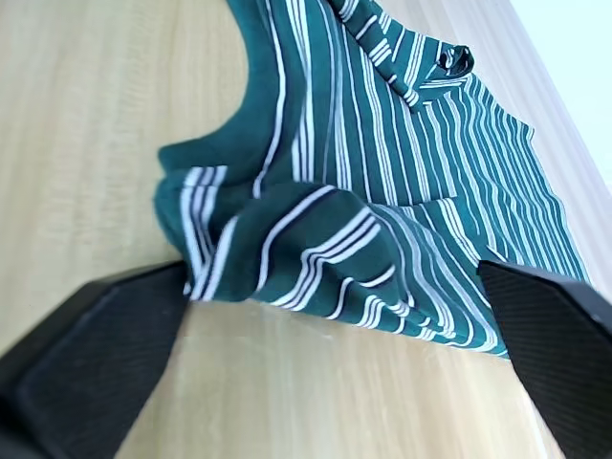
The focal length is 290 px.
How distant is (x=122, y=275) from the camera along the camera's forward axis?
0.07 m

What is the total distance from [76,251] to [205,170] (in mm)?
50

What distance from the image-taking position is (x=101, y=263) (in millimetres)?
93

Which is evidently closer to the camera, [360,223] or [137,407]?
[137,407]

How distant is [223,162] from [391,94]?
0.17 m

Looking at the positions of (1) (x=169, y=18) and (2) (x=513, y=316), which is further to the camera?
(1) (x=169, y=18)

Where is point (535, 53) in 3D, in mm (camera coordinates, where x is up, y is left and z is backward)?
(369, -428, -548)

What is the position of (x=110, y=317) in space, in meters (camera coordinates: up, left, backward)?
(-0.015, 0.043, -0.062)

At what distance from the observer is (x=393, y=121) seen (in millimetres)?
215

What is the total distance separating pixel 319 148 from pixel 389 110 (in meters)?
0.10

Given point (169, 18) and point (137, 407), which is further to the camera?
point (169, 18)

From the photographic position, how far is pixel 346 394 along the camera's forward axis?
0.13 m

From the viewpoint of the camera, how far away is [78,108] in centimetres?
10.5

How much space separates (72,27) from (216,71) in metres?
0.06

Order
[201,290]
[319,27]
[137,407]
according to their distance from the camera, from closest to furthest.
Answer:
1. [137,407]
2. [201,290]
3. [319,27]

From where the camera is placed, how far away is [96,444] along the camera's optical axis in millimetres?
59

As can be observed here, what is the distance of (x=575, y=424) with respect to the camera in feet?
0.20

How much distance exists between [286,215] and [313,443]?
0.292 feet

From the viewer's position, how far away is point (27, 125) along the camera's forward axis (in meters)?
0.09

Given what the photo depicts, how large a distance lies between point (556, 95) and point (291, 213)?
700mm

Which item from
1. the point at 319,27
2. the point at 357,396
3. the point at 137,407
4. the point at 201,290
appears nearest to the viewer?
the point at 137,407

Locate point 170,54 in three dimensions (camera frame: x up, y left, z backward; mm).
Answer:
(87, 64, -131)

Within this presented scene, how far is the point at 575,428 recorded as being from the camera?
0.198ft
